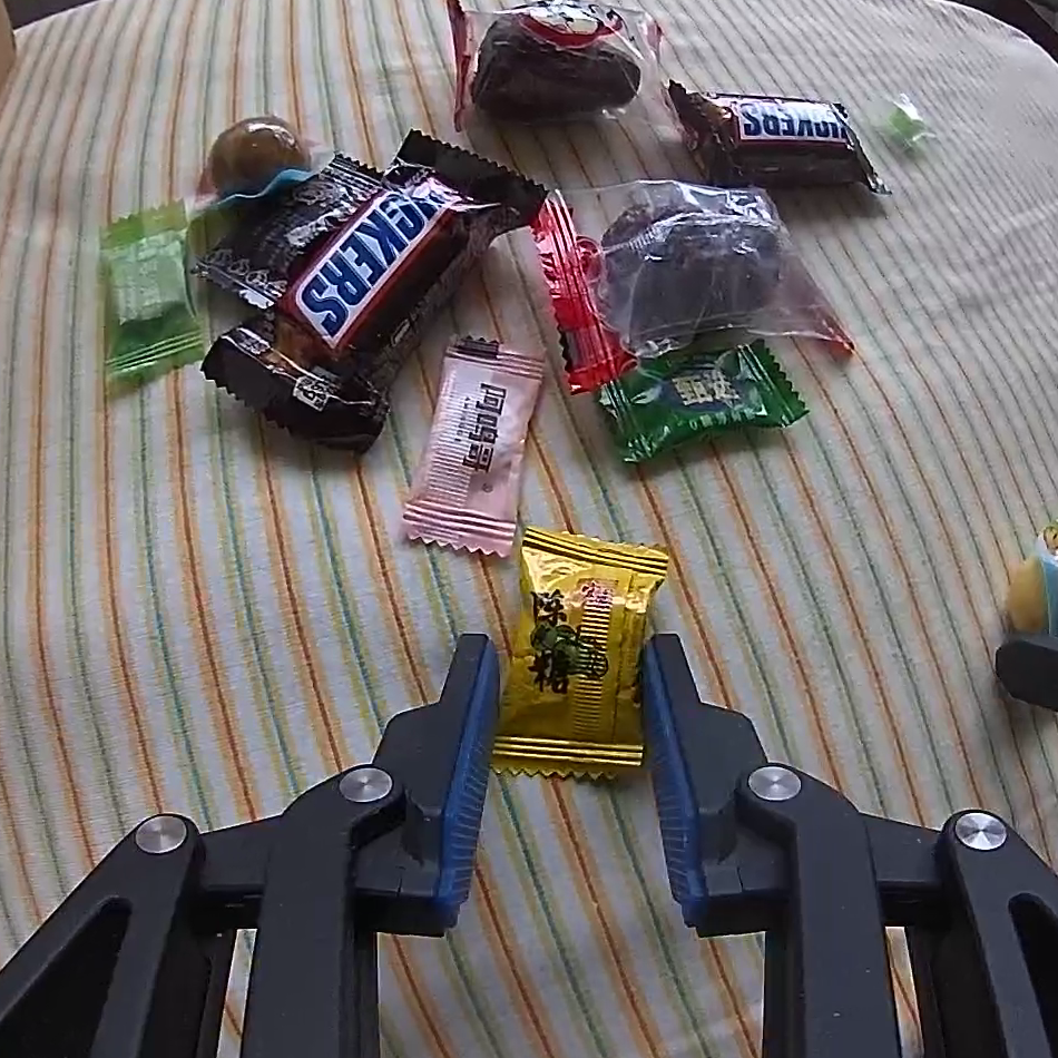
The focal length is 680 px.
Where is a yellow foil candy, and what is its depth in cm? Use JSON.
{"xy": [585, 590], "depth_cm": 12.6}
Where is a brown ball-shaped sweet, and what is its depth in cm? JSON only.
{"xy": [257, 147], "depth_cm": 13.7}
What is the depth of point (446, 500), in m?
0.135
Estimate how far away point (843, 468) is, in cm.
15.9
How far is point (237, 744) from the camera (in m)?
0.109
